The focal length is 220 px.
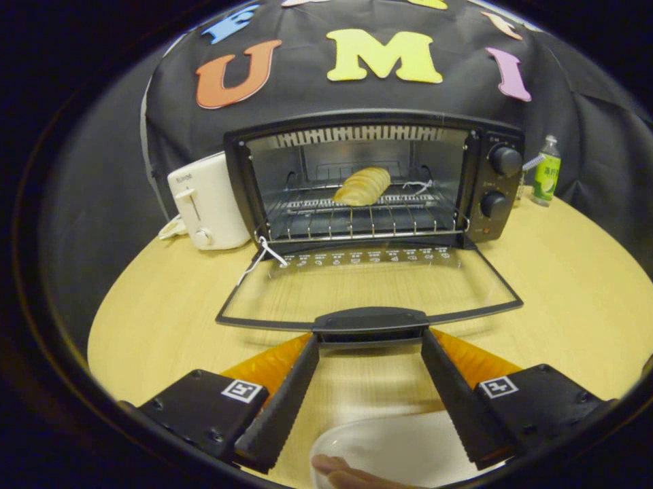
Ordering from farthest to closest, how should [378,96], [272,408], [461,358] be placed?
[378,96] → [461,358] → [272,408]

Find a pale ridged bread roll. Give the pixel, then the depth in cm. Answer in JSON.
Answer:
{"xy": [362, 186], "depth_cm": 23.3}

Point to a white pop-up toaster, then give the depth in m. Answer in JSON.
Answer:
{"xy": [207, 202], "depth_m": 0.271}

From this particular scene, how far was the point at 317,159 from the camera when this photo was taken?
397mm

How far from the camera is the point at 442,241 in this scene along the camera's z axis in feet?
0.77

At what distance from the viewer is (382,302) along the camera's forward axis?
0.20m

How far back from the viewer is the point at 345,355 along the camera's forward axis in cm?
16.0

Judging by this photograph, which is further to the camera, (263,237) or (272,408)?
(263,237)

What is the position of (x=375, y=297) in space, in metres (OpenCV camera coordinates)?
(0.046, 0.060, 0.208)

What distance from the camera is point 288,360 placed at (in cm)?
10.7

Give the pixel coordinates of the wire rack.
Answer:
(364,221)

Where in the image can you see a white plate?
[398,448]

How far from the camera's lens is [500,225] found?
8.55 inches

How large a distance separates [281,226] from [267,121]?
0.15 m

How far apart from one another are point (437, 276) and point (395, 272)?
0.05 metres

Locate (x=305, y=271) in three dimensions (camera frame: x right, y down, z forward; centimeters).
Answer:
(-2.5, 3.6, 25.9)

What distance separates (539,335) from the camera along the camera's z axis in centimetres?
12.1

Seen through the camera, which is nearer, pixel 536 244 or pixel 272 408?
pixel 272 408

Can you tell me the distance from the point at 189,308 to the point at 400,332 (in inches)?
9.60

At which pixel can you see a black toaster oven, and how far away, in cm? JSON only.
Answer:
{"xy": [500, 183], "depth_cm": 18.4}

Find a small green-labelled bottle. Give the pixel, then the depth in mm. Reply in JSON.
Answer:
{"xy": [546, 171], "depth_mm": 282}

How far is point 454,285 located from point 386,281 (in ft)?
0.25

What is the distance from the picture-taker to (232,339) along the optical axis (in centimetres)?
18.6
